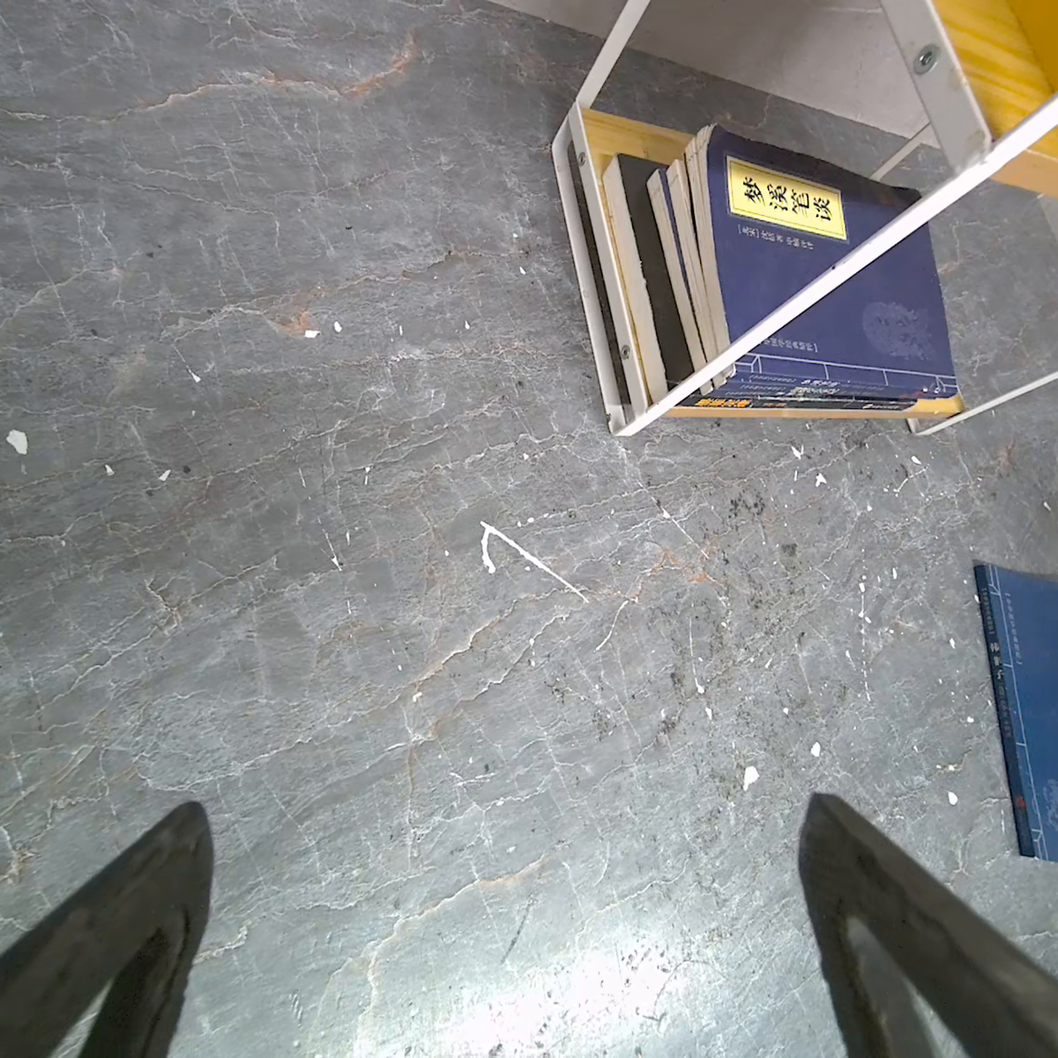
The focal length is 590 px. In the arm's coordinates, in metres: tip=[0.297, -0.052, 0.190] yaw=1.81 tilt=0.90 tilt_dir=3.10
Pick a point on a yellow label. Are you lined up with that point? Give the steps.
Yellow label: at (771, 196)
Spot straight below the gripper: (360, 794)
Offset right in the picture ≈ 0.192 m
Offset up in the picture ≈ 0.291 m
Picture right, in the arm's axes = (cos(yaw), sin(yaw)) = (cos(1.81), sin(1.81)) = (-0.237, 0.972)
Picture up, in the arm's axes = (-sin(yaw), cos(yaw)) = (-0.972, -0.237)
Move = offset right · picture right + offset up · picture up = 0.192 · (-0.237, 0.972) + 0.291 · (-0.972, -0.237) = (-0.328, 0.118) m
New position = tip + move = (0.297, -0.052) + (-0.328, 0.118) = (-0.031, 0.066) m
Distance to move = √((-0.328)² + 0.118²) = 0.349 m
Lined up (within 0.02 m)? 0.349 ≥ 0.02, so no
